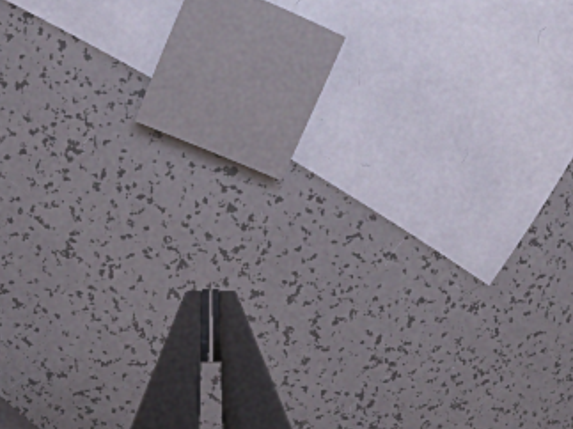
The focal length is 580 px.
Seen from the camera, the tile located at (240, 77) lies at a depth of 37.1 centimeters.
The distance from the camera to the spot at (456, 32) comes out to 38.9 centimeters.
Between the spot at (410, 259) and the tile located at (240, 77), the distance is 18.8 centimeters.
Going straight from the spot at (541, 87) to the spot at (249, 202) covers 24.1 centimeters.
